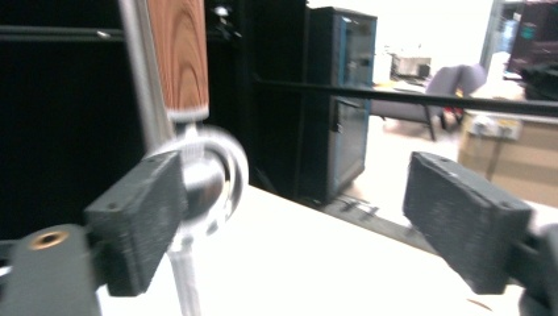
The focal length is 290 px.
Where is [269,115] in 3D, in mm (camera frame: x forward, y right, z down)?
(1569, -51, -232)

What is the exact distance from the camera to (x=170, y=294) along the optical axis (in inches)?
15.06

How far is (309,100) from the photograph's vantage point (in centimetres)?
154.4

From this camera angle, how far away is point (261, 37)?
1.419 meters

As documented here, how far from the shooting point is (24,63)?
0.850m

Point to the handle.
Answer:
(179, 53)

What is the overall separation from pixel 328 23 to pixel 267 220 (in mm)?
1211

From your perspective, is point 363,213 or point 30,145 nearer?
point 30,145

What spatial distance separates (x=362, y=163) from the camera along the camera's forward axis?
7.360ft

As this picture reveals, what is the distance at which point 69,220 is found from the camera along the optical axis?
1.038m

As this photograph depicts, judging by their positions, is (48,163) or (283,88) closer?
(48,163)

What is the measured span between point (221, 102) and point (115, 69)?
1.738 feet

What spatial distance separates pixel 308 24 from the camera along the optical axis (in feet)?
4.823

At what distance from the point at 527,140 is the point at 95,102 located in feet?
5.528

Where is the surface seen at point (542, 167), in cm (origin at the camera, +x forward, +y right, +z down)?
(116.5, 108.5, 4.2)

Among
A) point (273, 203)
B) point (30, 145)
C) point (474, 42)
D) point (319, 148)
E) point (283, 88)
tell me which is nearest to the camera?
point (273, 203)

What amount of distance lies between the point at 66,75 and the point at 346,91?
100.3 cm

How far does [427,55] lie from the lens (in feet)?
14.179
